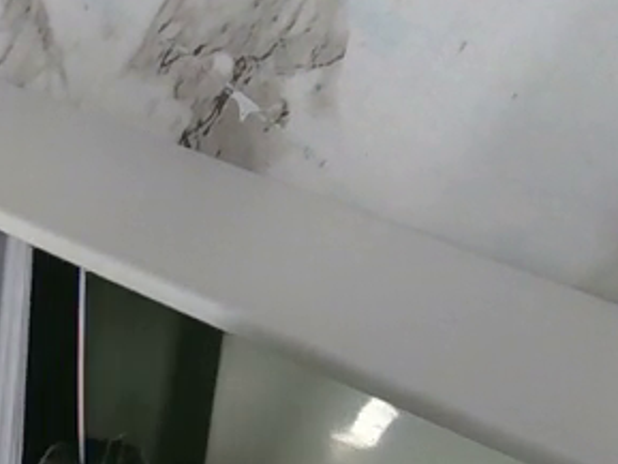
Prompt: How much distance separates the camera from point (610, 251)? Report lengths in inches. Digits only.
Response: 7

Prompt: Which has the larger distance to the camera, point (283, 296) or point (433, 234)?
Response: point (433, 234)

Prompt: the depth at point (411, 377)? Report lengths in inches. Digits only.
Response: 4

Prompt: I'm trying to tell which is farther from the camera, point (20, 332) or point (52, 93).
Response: point (52, 93)

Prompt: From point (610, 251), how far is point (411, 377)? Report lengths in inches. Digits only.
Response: 3

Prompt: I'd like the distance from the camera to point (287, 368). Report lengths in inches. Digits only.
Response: 8

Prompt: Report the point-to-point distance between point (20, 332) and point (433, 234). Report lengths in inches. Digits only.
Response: 3

